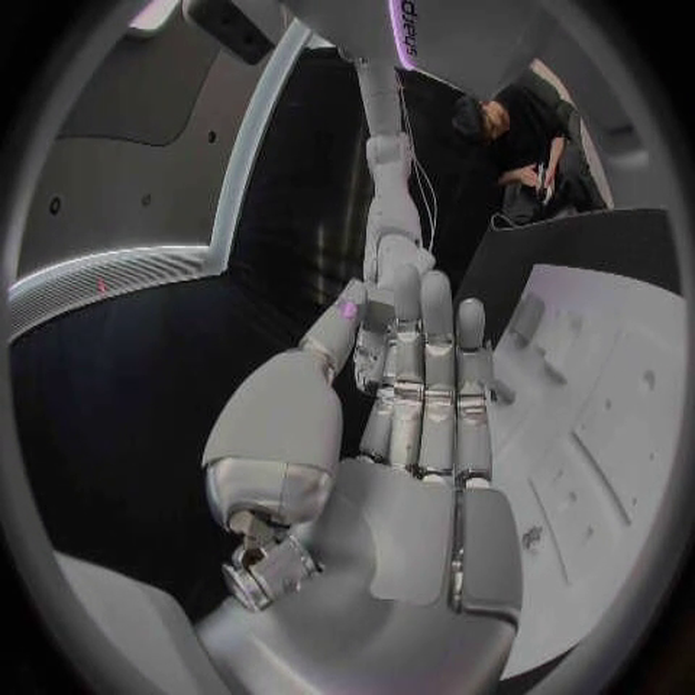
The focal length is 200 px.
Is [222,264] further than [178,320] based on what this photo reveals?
Yes

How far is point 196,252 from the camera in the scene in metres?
1.185

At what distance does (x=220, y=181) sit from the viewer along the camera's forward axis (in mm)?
1073

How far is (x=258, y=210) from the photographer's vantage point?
4.287 ft

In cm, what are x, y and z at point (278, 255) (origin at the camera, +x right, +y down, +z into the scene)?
(-54.0, -55.9, 138.8)

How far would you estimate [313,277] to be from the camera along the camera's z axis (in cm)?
137.5

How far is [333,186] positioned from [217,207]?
0.903 meters

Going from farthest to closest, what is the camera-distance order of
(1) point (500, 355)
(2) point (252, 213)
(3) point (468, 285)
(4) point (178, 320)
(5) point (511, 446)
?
(2) point (252, 213) → (4) point (178, 320) → (3) point (468, 285) → (1) point (500, 355) → (5) point (511, 446)

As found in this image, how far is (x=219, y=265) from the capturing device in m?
1.408

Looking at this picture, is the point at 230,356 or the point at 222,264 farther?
the point at 222,264

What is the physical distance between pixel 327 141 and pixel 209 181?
87.5 cm

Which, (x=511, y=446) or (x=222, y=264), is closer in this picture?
(x=511, y=446)

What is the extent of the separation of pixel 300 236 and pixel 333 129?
0.640m

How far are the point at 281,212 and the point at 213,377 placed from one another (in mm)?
1024

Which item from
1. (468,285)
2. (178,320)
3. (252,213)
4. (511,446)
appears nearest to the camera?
(511,446)

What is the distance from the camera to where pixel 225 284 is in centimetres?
144.0

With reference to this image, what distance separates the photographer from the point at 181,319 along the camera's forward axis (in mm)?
949

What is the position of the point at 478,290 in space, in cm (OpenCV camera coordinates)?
(37.3, -13.0, 48.8)

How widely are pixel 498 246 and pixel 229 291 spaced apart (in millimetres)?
1700

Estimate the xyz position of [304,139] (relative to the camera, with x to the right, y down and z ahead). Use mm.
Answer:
(-306, -1140, 1045)

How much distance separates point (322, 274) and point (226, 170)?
3.282 feet

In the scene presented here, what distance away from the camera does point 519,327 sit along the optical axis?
0.788 ft

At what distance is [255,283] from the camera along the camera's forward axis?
1525 mm
